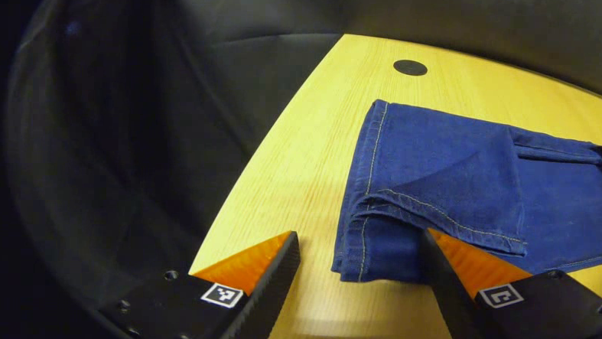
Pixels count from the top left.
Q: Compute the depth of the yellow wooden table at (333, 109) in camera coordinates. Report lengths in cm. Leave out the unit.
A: 24.2
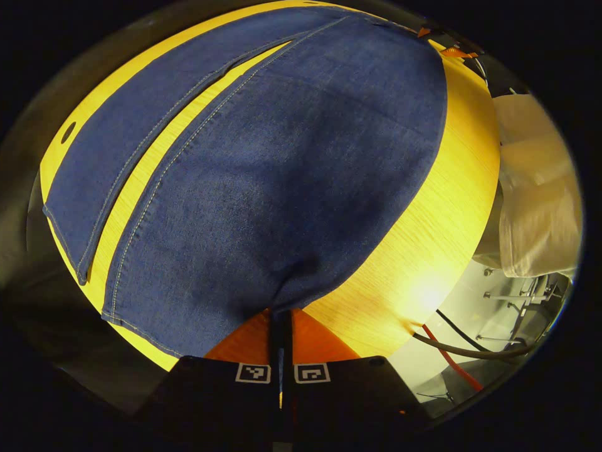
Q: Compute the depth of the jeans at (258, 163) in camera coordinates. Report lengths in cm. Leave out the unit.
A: 12.7
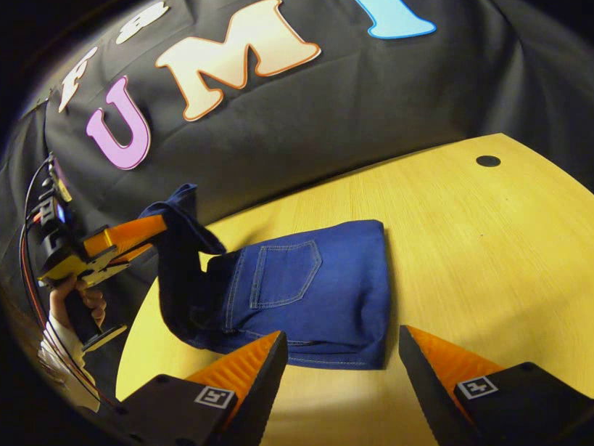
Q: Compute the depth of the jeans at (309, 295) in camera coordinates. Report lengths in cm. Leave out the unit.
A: 30.0
